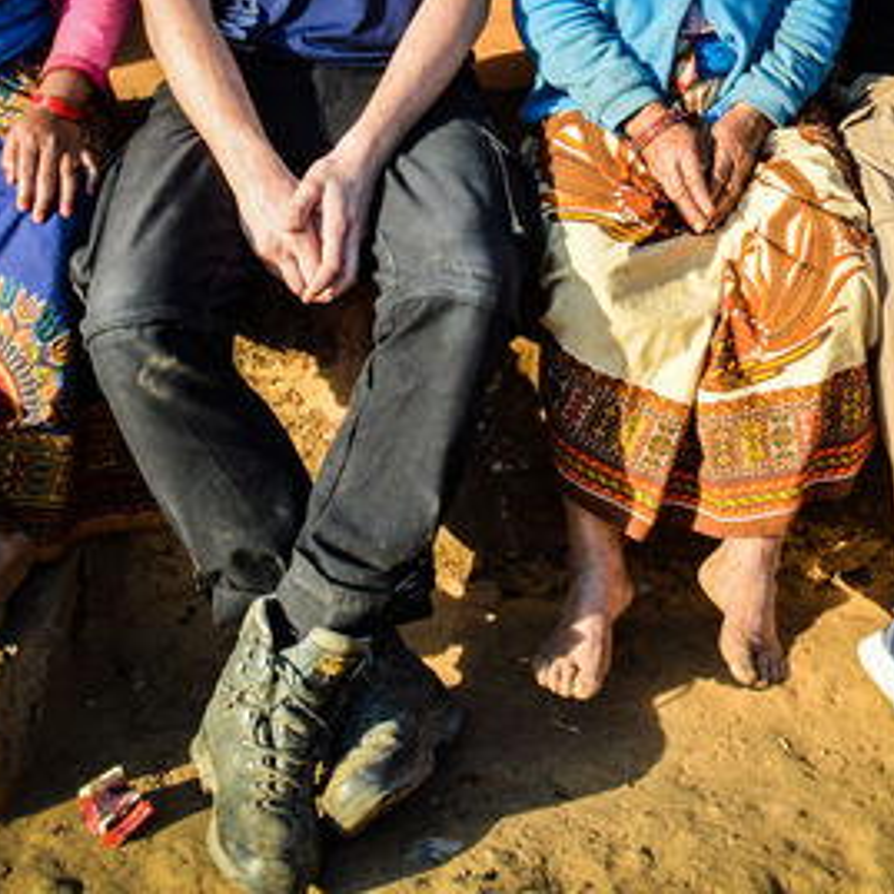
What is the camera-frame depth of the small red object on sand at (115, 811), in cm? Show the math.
Opposite edges: (89, 781), (135, 834)
True span across the line of sight ≈ 13.0 cm
Span in pixels = sqrt((135 - 89)^2 + (834 - 781)^2) = 70 px
Focal length ≈ 1180 px
Depth = focal length * true span / span in pixels = 1180 * 13.0 / 70 = 219.1 cm
